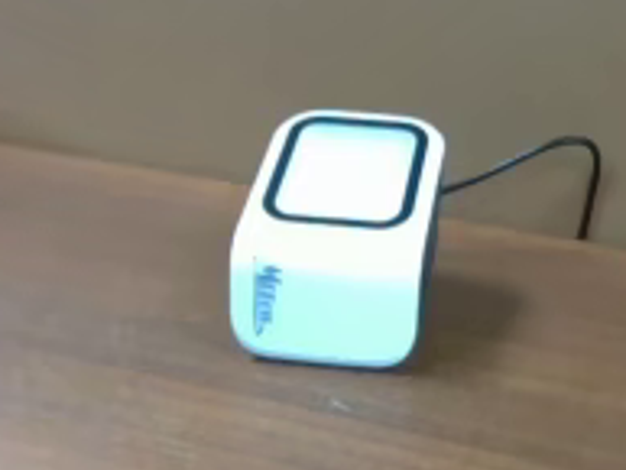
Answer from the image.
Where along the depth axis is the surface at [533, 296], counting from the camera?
About 56.2 centimeters.
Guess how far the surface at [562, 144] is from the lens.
About 61.5 centimeters.
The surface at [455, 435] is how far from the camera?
About 44.6 centimeters.
